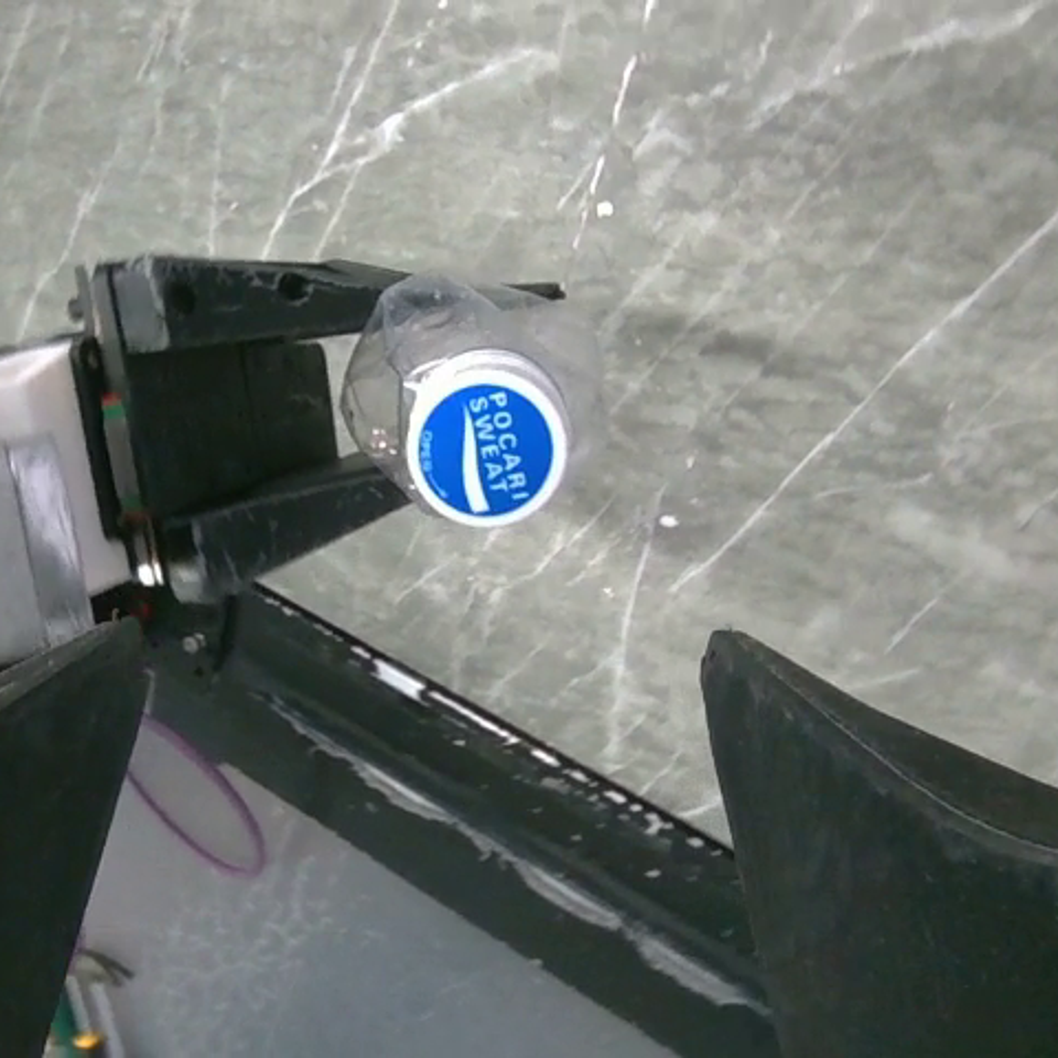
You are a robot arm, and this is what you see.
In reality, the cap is 0.03 meters wide.
